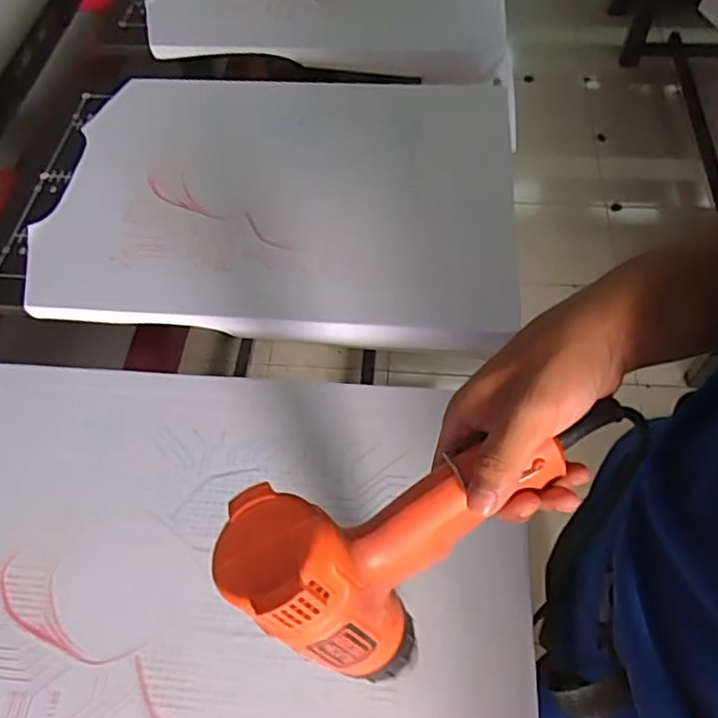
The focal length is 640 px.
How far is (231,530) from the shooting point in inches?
12.69

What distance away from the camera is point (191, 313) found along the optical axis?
671mm

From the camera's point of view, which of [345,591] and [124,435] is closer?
[345,591]

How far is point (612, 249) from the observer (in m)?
2.172

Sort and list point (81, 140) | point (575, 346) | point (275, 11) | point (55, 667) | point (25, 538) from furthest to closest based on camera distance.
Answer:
point (275, 11) → point (81, 140) → point (25, 538) → point (55, 667) → point (575, 346)

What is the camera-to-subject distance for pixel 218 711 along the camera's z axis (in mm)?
468

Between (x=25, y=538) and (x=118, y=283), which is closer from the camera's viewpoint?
(x=25, y=538)

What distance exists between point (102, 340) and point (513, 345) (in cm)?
56.0

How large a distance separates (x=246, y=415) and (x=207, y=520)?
10.3 cm

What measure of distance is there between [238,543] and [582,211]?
2.036 metres

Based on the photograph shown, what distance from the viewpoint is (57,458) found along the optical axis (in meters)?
0.588

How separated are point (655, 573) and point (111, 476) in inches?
17.55

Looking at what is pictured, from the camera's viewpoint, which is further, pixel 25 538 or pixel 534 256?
pixel 534 256

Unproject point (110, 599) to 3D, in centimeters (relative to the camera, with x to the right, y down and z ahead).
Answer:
(-19.9, 19.3, 51.4)

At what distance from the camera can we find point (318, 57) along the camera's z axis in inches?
36.84

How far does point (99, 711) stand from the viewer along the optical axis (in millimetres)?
471

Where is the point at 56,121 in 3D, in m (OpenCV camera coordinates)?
(-0.449, -0.352, 0.951)

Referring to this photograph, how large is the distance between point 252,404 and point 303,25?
2.426ft

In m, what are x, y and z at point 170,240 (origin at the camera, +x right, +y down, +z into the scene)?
(-0.216, -0.136, 0.734)

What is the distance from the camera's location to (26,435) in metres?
0.603

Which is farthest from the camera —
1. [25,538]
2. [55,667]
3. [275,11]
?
[275,11]

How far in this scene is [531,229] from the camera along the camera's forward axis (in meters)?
2.091

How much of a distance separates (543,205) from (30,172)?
160.6 cm
